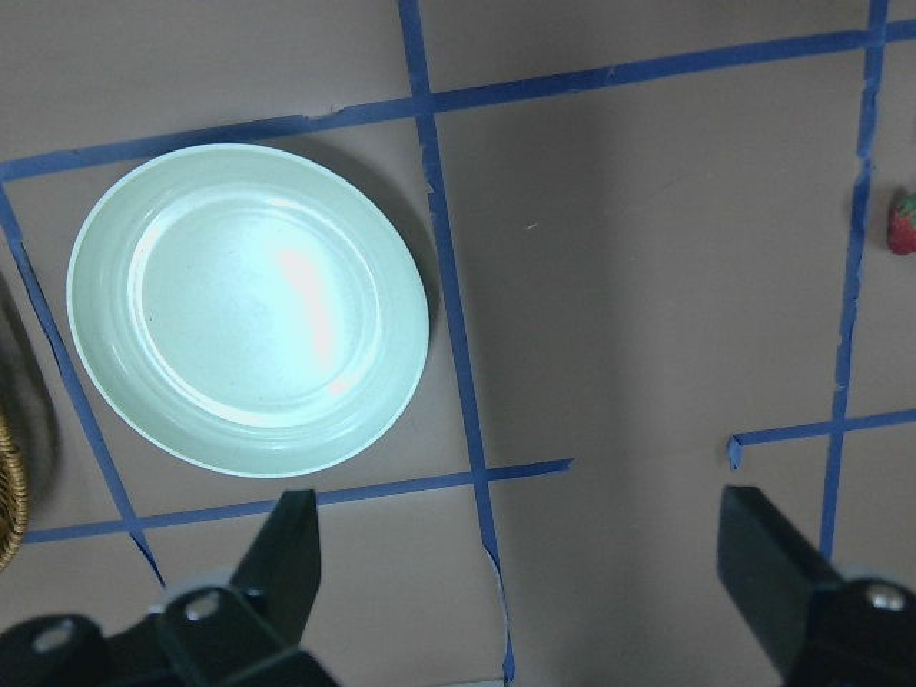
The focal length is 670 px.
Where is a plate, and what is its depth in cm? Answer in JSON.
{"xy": [246, 301], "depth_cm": 38.5}
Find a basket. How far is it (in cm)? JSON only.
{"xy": [15, 490], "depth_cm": 39.2}
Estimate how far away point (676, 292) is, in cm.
39.8
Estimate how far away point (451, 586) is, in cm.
48.3
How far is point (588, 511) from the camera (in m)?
0.460
